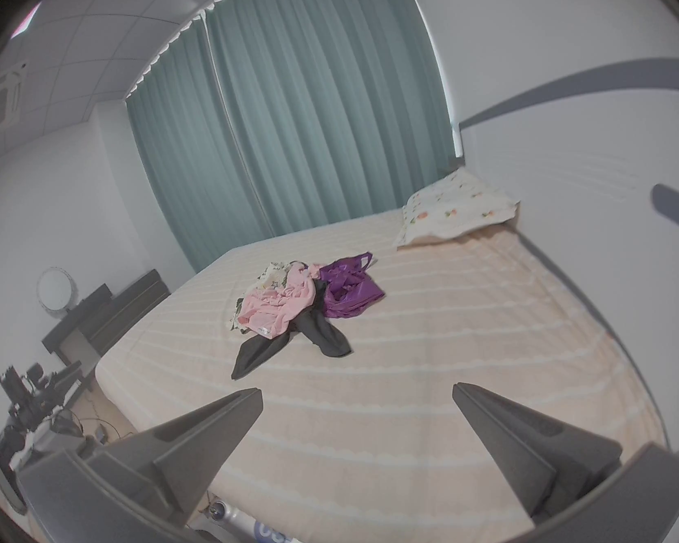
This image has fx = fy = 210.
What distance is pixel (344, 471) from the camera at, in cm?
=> 22cm
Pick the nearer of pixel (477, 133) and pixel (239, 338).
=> Pixel (239, 338)
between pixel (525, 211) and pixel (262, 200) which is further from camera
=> Pixel (262, 200)
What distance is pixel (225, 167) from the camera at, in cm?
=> 183cm
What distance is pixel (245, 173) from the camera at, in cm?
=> 182cm
